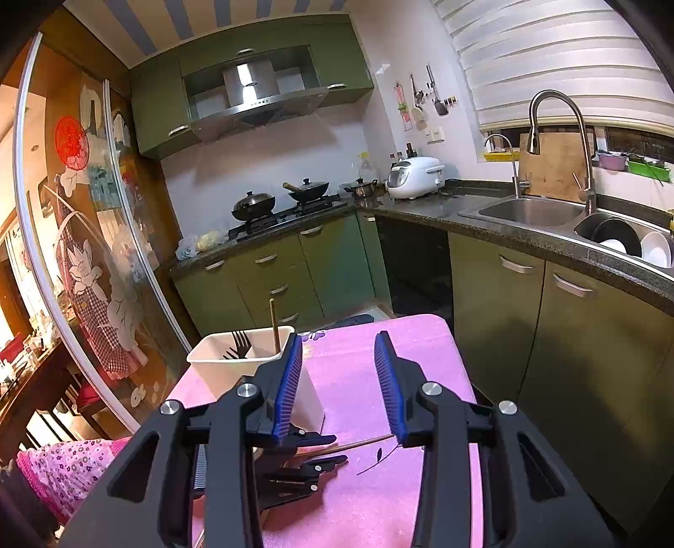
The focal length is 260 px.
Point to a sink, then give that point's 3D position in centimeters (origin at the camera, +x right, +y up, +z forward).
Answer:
(531,211), at (66.9, 22.7, 67.8)

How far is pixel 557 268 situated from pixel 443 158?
1.215 m

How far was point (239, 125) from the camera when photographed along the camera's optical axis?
1572 millimetres

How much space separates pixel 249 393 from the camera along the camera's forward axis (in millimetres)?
75

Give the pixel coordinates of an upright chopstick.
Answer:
(274, 325)

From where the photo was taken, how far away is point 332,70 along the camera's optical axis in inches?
56.47

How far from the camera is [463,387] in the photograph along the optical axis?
0.320 metres

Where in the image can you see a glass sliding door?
(84, 253)

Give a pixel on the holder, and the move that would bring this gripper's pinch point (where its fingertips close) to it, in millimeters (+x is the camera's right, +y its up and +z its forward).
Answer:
[219, 371], offset (-132, -70, 132)

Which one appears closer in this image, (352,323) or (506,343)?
(506,343)

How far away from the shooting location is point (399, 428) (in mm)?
64

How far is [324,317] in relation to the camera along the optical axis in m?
1.840

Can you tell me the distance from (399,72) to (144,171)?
1.939 meters

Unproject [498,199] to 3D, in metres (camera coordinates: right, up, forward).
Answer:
(0.705, 0.339, 0.921)

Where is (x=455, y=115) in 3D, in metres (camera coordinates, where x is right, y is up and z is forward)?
(0.682, 0.919, 1.145)

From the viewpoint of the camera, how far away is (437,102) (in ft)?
3.961

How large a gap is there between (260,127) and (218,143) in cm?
36.3

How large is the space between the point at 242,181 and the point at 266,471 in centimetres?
205.4

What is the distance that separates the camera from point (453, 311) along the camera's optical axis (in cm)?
96.5

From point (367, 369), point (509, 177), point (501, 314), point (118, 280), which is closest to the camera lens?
point (367, 369)

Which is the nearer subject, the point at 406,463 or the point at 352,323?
the point at 406,463
